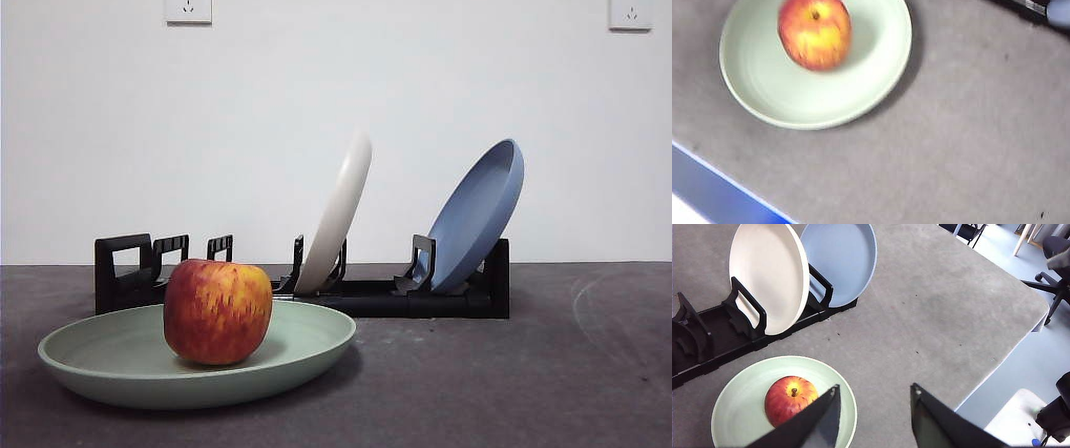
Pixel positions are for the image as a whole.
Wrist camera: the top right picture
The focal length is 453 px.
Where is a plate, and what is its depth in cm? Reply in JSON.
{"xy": [859, 42], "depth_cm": 48.5}
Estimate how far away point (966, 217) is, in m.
0.42
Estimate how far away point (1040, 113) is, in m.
0.44
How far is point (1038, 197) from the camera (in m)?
0.42
